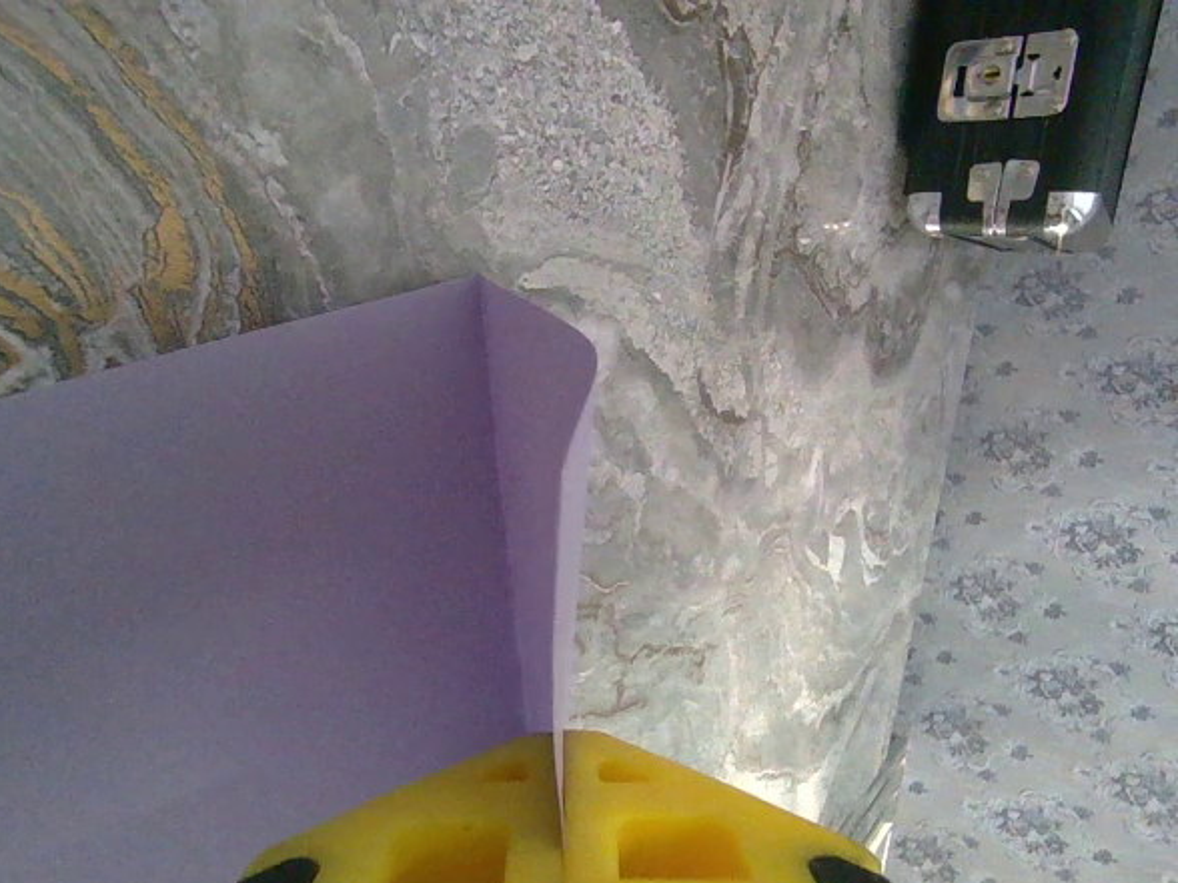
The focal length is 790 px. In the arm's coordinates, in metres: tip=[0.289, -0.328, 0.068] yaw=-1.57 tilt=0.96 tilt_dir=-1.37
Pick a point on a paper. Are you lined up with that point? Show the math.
Paper: at (227, 589)
Where the gripper would land if lowered vertically: (303, 658)
Gap right in the picture ≈ -0.011 m
Gap up in the picture ≈ 0.015 m
Picture right, in the arm's axes = (cos(yaw), sin(yaw)) = (cos(-1.57), sin(-1.57)) = (0.001, -1.000)
Picture up, in the arm's axes = (-sin(yaw), cos(yaw)) = (1.000, 0.001)
Move = gap right × picture right + gap up × picture up = -0.011 × (0.001, -1.000) + 0.015 × (1.000, 0.001) = (0.015, 0.011) m
New position = tip + move = (0.289, -0.328) + (0.015, 0.011) = (0.304, -0.317) m
Length of the move = √(0.015² + 0.011²) = 0.019 m
Lined up (within 0.02 m)? 0.019 < 0.02, so yes
